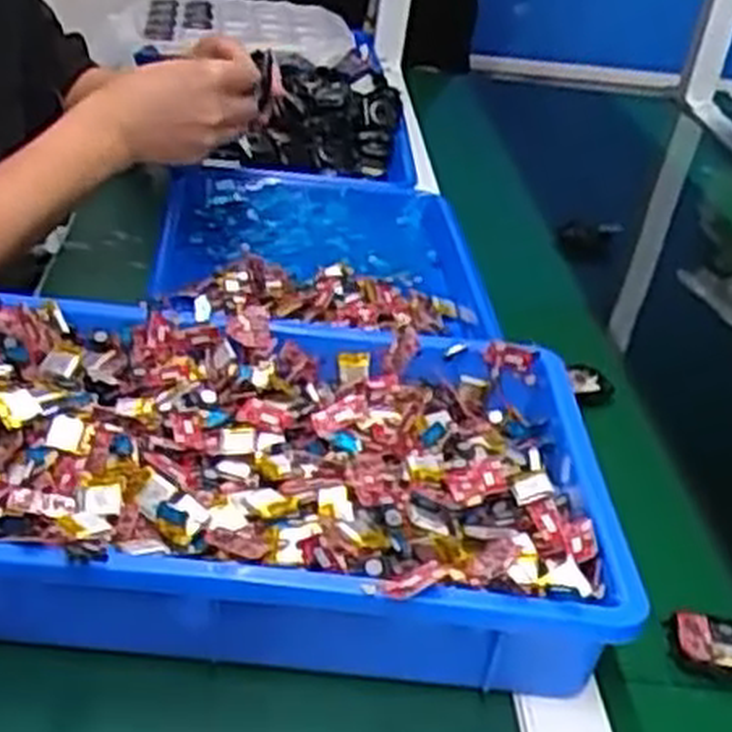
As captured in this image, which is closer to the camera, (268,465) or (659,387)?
(268,465)

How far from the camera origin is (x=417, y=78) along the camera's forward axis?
1.644m

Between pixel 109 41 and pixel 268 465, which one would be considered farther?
pixel 109 41

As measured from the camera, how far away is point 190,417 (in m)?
0.551

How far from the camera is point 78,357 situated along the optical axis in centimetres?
57.4

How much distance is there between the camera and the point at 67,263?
2.767 ft

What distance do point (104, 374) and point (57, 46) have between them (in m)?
0.556

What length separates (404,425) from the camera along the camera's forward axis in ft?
1.893

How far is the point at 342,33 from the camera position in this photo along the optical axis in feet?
4.569

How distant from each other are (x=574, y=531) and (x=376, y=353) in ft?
0.593

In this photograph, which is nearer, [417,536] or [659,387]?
[417,536]

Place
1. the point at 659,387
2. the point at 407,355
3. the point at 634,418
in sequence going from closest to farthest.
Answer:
the point at 407,355
the point at 634,418
the point at 659,387

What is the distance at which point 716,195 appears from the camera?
50.32 inches

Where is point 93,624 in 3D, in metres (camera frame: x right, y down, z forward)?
(-0.121, 0.115, 0.451)

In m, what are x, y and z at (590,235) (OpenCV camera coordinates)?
(0.201, -0.116, 0.976)

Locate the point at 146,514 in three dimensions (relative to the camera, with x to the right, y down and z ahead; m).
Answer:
(-0.102, 0.069, 0.476)

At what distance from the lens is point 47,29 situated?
1.004 m

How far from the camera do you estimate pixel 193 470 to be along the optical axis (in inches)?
20.68

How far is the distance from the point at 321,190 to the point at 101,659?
0.562m

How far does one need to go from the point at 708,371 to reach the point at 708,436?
0.125m

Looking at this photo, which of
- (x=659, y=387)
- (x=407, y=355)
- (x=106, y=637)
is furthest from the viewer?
(x=659, y=387)

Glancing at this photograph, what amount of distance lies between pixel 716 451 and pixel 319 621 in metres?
1.317
